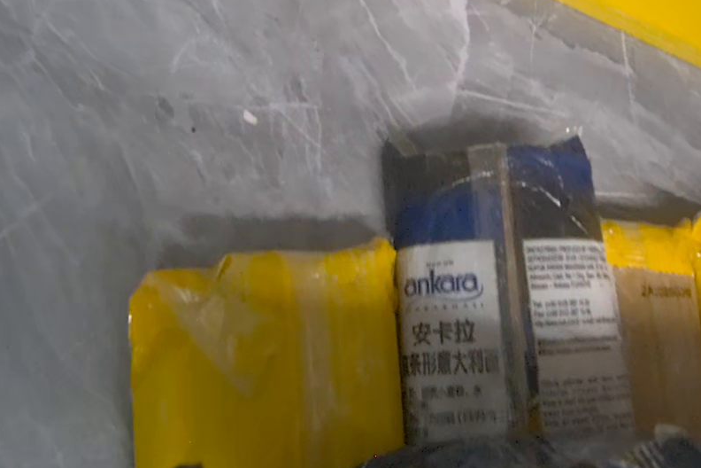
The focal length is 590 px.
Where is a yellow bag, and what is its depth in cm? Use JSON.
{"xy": [266, 340], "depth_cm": 17.8}
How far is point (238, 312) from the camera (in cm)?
17.8
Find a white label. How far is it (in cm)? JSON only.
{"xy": [450, 274], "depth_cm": 20.7}
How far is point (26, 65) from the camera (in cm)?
20.1
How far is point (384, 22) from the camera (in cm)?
26.1
